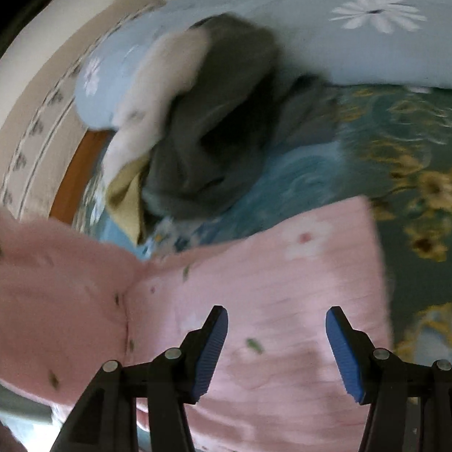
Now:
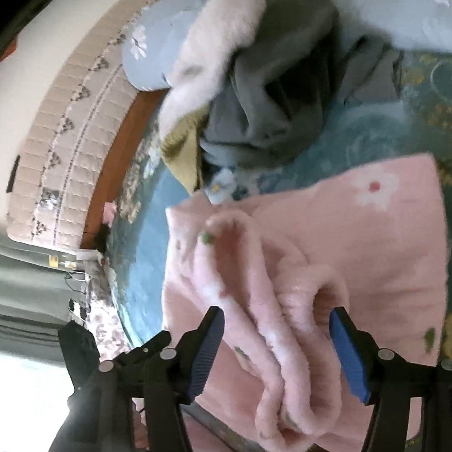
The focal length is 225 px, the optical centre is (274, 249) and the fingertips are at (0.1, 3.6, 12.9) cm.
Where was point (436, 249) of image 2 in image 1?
[372, 290]
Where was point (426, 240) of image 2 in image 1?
[361, 283]
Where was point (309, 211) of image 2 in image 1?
[242, 266]
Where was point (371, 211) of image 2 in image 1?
[303, 263]
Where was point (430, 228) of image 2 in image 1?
[365, 271]
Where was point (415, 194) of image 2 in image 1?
[348, 239]
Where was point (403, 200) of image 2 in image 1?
[336, 247]
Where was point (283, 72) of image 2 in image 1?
[221, 120]
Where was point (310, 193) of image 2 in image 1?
[245, 248]
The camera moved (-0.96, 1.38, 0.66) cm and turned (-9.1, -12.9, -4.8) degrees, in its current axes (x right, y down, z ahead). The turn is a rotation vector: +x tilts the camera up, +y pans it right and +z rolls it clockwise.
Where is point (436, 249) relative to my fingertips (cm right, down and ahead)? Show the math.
Match in image 1: (372, 290)
Lens distortion: too large to triangulate
Estimated depth ~ 11.9 cm
Right of the camera ~ 10.6 cm
Down from the camera ~ 0.0 cm
From the fingertips = (right, down, depth) - fingertips = (10.6, 0.0, 11.9) - (0.1, 3.6, 12.9) = (10.5, -3.6, -1.0) cm
Between the fingers? no
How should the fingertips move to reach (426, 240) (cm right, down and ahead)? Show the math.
Match in image 1: (361, 283)
Lens distortion: too large to triangulate
Estimated depth ~ 12.2 cm
Right of the camera ~ 9.9 cm
Down from the camera ~ -0.6 cm
From the fingertips = (right, down, depth) - fingertips = (9.9, -0.6, 12.2) - (0.1, 3.6, 12.9) = (9.8, -4.2, -0.7) cm
Between the fingers? no
